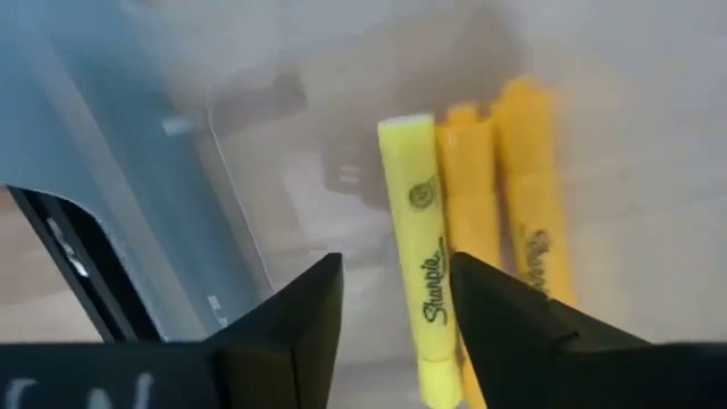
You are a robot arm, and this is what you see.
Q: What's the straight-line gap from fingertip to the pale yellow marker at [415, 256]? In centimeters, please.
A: 2.0 centimeters.
